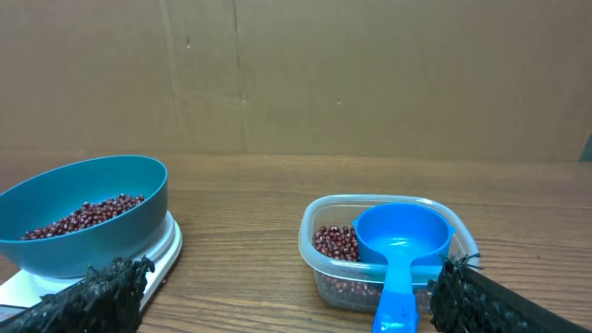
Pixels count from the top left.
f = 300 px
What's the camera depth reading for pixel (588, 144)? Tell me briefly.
From the viewpoint of this photo, pixel (588, 144) is 22 in away.
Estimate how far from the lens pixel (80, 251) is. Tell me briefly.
Seen from the camera, pixel (80, 251) lies at a depth of 10 in.
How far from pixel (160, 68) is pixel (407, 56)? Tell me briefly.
From pixel (407, 56) to pixel (160, 68) it is 19 in.
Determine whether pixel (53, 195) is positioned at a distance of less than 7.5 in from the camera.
no
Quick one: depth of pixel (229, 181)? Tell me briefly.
From where the picture was taken, pixel (229, 181) is about 21 in away.
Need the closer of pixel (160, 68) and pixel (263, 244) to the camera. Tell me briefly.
Between pixel (263, 244) and pixel (160, 68), the nearer to the camera turns out to be pixel (263, 244).
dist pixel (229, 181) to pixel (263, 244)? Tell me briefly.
Taking depth into account, pixel (229, 181) and pixel (263, 244) are 7 in apart.
